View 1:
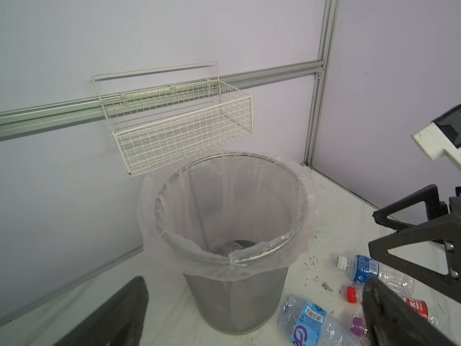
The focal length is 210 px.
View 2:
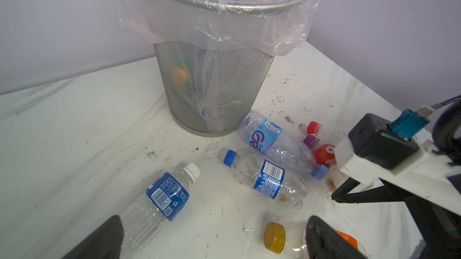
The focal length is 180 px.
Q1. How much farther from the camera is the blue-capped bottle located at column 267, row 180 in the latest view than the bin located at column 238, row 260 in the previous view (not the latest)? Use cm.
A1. 5.1 cm.

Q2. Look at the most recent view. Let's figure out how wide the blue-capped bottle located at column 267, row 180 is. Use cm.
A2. Around 5.4 cm.

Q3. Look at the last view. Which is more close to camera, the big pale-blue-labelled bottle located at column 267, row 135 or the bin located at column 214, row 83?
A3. The bin.

